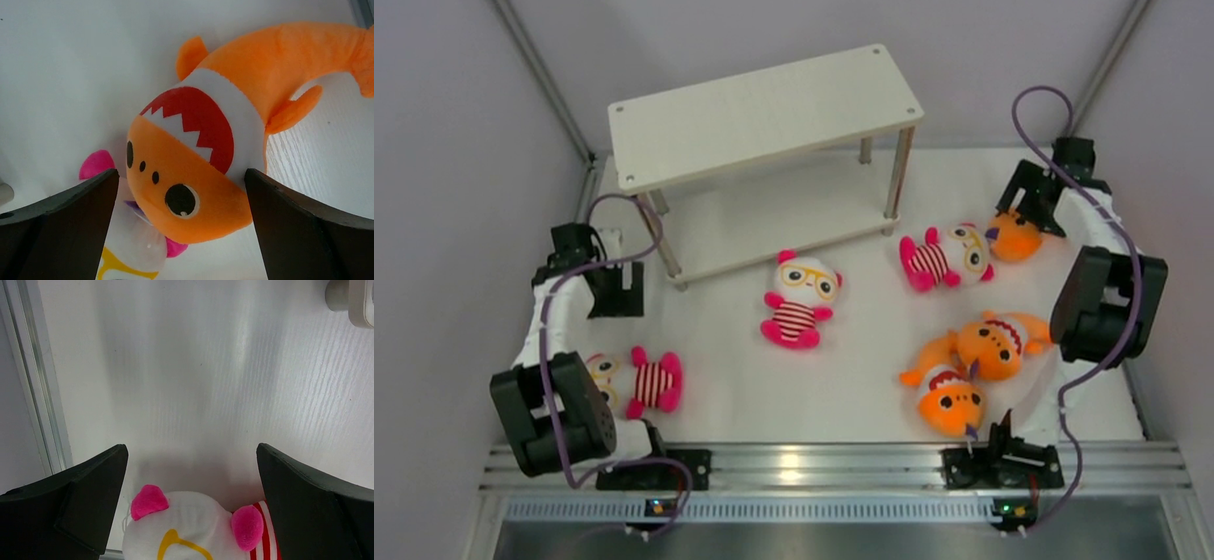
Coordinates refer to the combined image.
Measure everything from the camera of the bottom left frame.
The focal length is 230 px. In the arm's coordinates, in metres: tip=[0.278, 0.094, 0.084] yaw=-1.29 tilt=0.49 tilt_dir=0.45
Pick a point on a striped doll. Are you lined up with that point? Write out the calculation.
Striped doll: at (175, 525)
Spot straight below the gripper: (198, 413)
Gap right in the image ≈ -0.014 m
Gap up in the image ≈ -0.076 m
Image right, in the arm's axes = (cos(yaw), sin(yaw)) = (cos(-1.29), sin(-1.29)) = (0.277, -0.961)
Image up, in the arm's axes = (-sin(yaw), cos(yaw)) = (0.961, 0.277)
Move = gap right × image right + gap up × image up = -0.014 × (0.277, -0.961) + (-0.076) × (0.961, 0.277) = (-0.077, -0.008) m
Target = tip + move = (0.278, 0.094) + (-0.077, -0.008) = (0.201, 0.086) m
Length of the move = √((-0.077)² + (-0.008)²) = 0.077 m
Lined up (within 0.02 m)? 0.077 ≥ 0.02, so no
